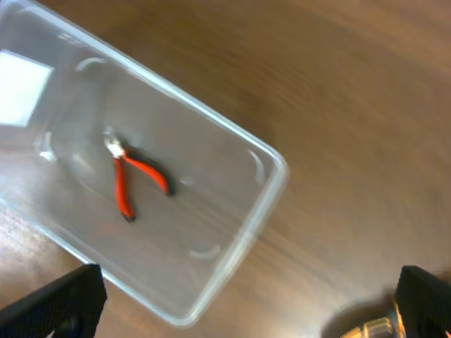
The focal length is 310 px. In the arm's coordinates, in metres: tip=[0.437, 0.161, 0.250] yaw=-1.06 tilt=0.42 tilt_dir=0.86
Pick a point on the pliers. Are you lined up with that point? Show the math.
Pliers: pixel (123, 155)
Spot straight below the gripper: (282, 191)
Gap right in the image ≈ -0.198 m
Gap up in the image ≈ 0.039 m
Image right, in the arm's axes = (cos(yaw), sin(yaw)) = (cos(-1.06), sin(-1.06)) = (0.489, -0.872)
Image up, in the arm's axes = (-sin(yaw), cos(yaw)) = (0.872, 0.489)
Move = gap right · image right + gap up · image up = -0.198 · (0.489, -0.872) + 0.039 · (0.872, 0.489) = (-0.063, 0.192) m
Goal = tip + move = (0.437, 0.161) + (-0.063, 0.192) = (0.374, 0.353) m
Distance to move = √((-0.063)² + 0.192²) = 0.202 m
Lined up (within 0.02 m)? 0.202 ≥ 0.02, so no
